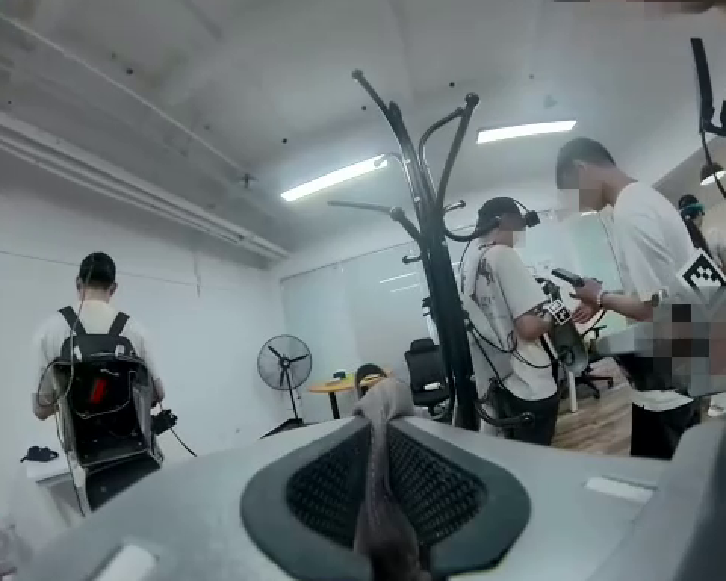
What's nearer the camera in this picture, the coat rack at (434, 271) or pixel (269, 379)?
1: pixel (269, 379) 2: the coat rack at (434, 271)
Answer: 2: the coat rack at (434, 271)
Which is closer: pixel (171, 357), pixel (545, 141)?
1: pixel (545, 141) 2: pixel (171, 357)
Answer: 2: pixel (171, 357)
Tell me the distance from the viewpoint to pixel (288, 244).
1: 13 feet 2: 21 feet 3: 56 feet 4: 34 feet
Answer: 1: 13 feet
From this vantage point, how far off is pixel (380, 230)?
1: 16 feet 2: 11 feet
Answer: 2: 11 feet
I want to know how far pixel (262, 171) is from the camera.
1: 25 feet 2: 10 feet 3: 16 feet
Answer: 2: 10 feet
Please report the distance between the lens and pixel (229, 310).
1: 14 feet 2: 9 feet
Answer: 2: 9 feet
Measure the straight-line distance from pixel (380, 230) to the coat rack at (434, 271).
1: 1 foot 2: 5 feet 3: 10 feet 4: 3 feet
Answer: 3: 10 feet
